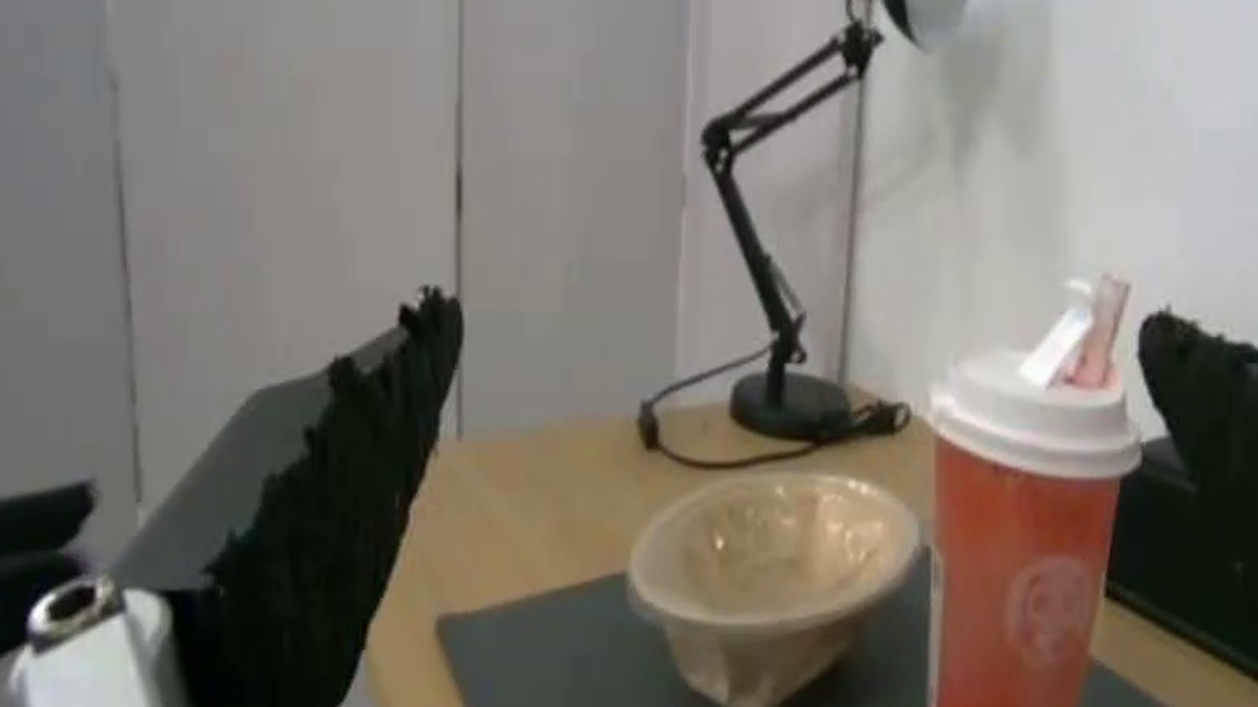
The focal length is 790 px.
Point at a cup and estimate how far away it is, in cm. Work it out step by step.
Position in the image: (1035, 460)
Endpoints: (933, 594), (1101, 597)
Apparent span = √((1101 - 933)² + (597 - 594)²) = 168 px
True span ≈ 7.0 cm
Distance = focal length · true span / apparent span = 790 · 7.0 / 168 = 32.9 cm
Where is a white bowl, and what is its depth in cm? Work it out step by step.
Position in the image: (758, 574)
Endpoints: (718, 482), (840, 655)
Apparent span = √((840 - 718)² + (655 - 482)²) = 212 px
True span ≈ 13.7 cm
Distance = focal length · true span / apparent span = 790 · 13.7 / 212 = 51.1 cm
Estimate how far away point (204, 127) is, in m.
0.996
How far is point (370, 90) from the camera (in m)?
1.077
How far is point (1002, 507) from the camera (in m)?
0.323
